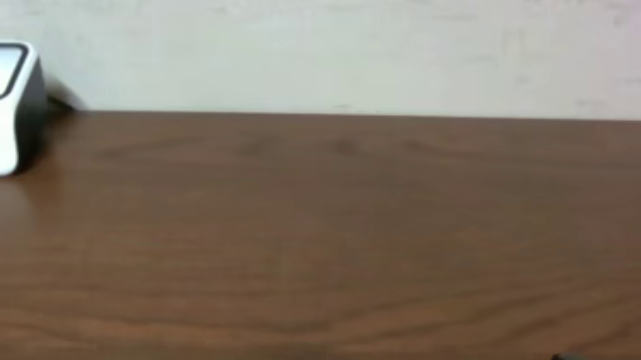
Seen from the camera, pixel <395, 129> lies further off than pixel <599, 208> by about 10.8 cm.
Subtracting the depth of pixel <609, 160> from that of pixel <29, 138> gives -7.6 cm.
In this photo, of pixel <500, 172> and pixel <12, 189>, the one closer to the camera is pixel <12, 189>.
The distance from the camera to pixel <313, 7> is 55.9 cm.
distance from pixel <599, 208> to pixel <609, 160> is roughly 10.0 cm
